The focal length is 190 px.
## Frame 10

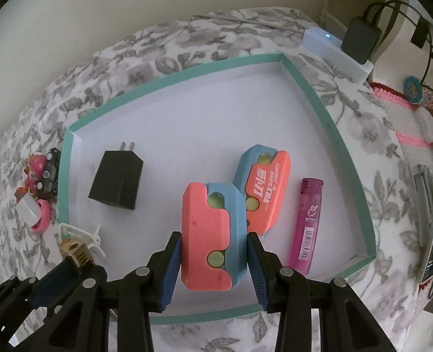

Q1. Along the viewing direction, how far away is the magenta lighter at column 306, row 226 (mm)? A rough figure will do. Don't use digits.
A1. One hundred thirty millimetres

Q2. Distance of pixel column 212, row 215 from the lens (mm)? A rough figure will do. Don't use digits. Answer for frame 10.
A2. One hundred eight millimetres

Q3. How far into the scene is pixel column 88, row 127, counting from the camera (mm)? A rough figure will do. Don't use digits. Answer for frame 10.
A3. One hundred ninety-six millimetres

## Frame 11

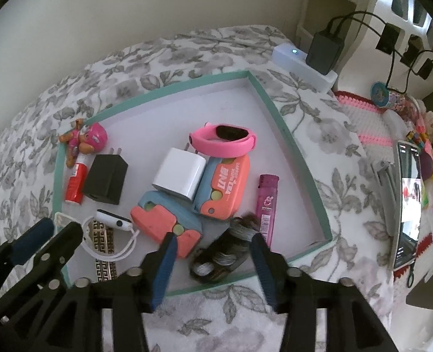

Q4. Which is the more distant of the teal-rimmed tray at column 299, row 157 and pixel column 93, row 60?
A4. Pixel column 93, row 60

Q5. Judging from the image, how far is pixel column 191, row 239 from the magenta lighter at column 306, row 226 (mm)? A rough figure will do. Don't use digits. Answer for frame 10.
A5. Ninety millimetres

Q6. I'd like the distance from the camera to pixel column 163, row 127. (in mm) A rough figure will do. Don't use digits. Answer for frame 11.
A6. Two hundred twenty millimetres

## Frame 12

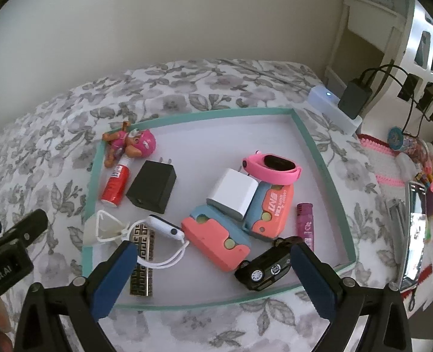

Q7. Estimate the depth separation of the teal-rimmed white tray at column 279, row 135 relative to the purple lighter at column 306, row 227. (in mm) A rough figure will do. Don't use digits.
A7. Eighty-one millimetres

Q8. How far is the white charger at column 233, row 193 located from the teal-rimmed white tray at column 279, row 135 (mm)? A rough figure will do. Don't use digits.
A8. One hundred thirty-three millimetres

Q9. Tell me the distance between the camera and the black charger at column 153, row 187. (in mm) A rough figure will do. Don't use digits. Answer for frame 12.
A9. One hundred eighty-seven millimetres

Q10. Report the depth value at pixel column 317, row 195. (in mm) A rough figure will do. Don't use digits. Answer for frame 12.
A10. Two hundred nine millimetres

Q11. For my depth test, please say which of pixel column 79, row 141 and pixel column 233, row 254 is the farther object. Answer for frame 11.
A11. Pixel column 79, row 141

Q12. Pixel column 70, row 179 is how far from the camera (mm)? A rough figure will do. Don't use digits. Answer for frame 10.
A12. One hundred seventy-five millimetres

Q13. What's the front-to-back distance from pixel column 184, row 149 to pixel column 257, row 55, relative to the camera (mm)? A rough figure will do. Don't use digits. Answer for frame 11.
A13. Seventy-four millimetres

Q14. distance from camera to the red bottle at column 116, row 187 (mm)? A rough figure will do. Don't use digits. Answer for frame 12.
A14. One hundred ninety-eight millimetres

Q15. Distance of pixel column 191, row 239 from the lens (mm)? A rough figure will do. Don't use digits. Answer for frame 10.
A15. One hundred three millimetres

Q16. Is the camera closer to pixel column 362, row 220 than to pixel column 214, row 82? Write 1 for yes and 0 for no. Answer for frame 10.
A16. 1

